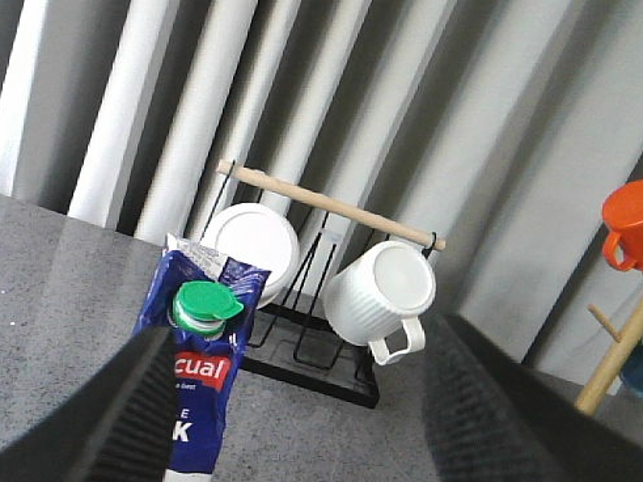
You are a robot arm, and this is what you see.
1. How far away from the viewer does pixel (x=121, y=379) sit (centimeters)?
Estimated at 9.3 centimeters.
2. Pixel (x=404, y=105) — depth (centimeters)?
Maybe 76.5 centimeters.
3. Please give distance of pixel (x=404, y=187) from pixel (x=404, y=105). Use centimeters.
The distance is about 12.0 centimeters.
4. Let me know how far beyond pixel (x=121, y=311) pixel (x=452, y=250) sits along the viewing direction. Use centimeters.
Close to 23.6 centimeters.
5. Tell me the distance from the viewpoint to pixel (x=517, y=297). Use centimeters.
Pixel (x=517, y=297) sits about 87.9 centimeters away.
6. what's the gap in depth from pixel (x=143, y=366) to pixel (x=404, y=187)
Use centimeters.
Roughly 74.5 centimeters farther from the camera.
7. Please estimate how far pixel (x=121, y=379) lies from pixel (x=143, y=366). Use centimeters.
Straight line: 0.4 centimeters.
